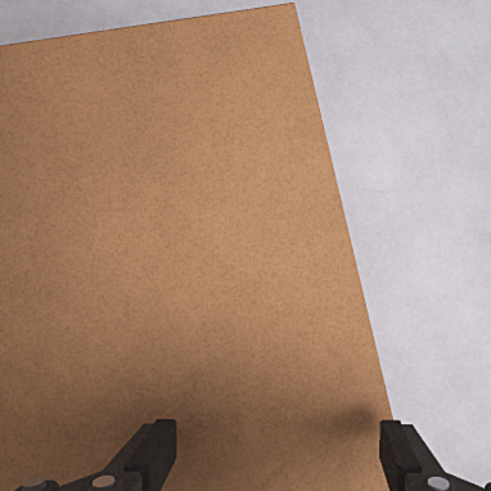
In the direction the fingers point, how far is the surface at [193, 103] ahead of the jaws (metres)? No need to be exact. 0.02m
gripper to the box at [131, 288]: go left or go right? left
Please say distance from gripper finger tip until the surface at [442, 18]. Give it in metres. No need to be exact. 0.21m
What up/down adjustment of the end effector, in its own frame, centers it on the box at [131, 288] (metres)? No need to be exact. up by 0.04m
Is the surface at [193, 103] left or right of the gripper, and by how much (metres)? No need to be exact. left by 0.03m
